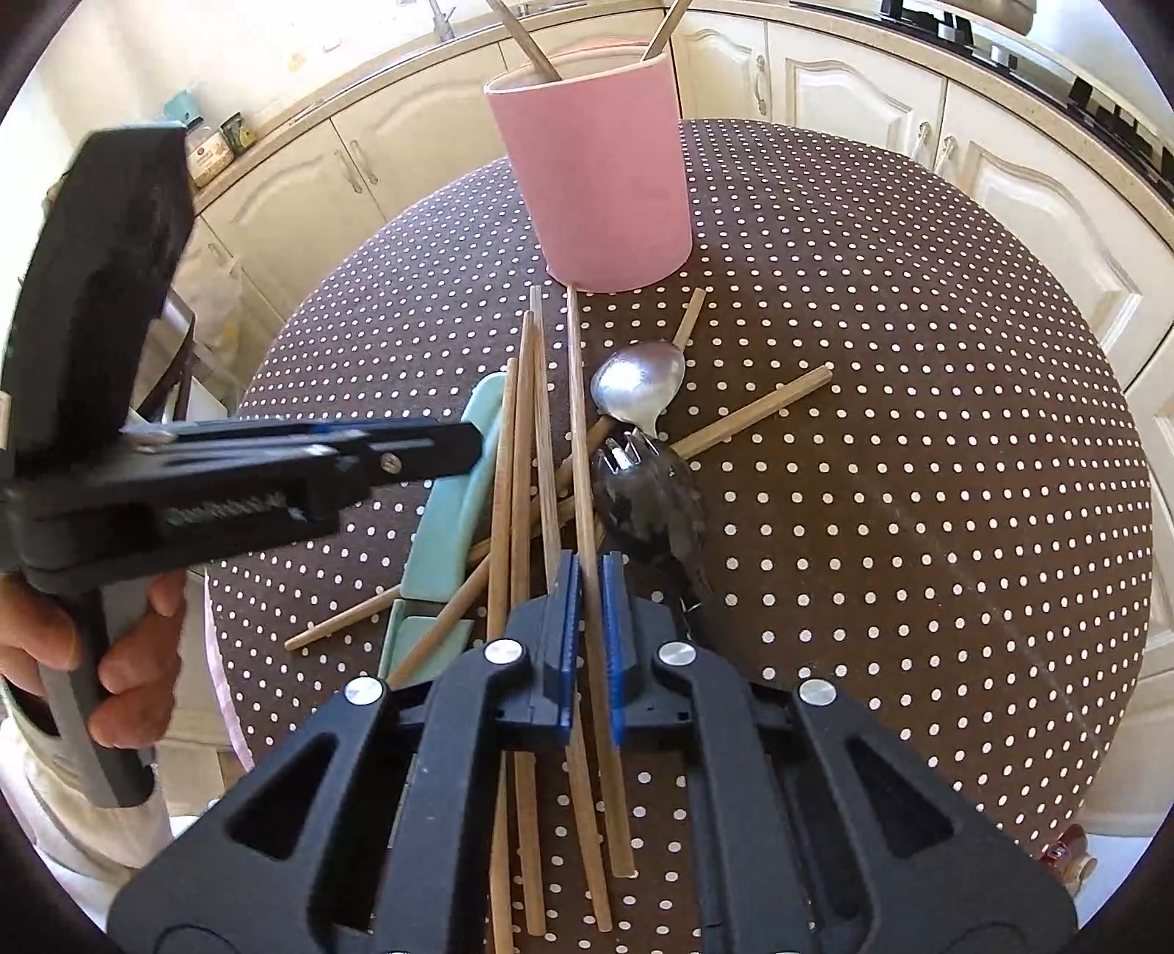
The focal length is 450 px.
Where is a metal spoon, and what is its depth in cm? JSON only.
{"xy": [639, 389], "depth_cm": 15.6}
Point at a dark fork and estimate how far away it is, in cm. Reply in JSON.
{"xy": [650, 499], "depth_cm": 13.3}
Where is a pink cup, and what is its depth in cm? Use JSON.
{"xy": [602, 176], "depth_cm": 15.3}
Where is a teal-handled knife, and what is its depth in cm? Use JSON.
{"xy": [448, 514], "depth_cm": 15.1}
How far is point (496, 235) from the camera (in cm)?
26.3
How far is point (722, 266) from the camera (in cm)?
20.5
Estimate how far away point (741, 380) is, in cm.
17.0
